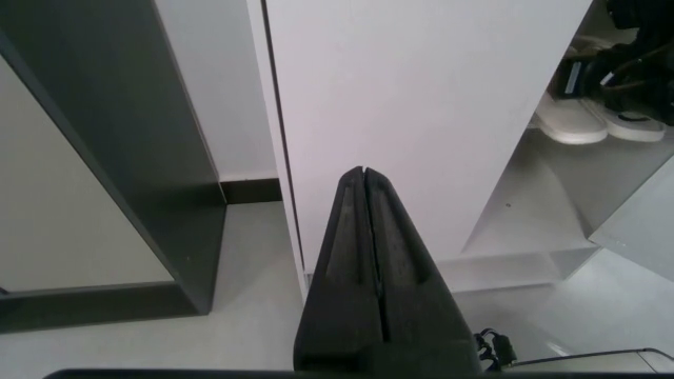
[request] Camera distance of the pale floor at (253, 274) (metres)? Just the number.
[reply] 0.629
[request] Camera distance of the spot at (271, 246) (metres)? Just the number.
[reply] 0.666
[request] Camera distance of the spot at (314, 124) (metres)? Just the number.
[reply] 0.307
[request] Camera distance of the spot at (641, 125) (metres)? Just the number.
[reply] 0.371
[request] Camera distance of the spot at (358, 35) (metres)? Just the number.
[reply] 0.250
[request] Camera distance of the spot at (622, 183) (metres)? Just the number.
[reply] 0.453
